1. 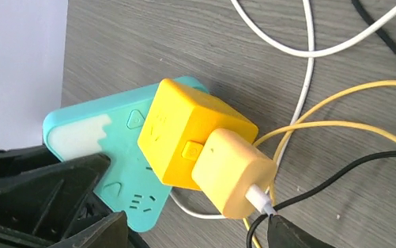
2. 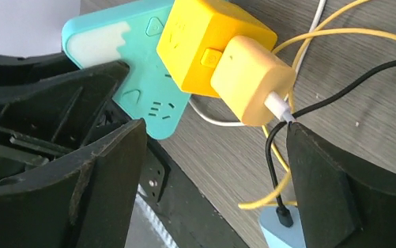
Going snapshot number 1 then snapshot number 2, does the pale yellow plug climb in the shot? yes
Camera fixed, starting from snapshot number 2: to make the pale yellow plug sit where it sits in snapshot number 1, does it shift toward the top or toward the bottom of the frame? toward the bottom
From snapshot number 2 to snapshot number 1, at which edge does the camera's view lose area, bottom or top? bottom
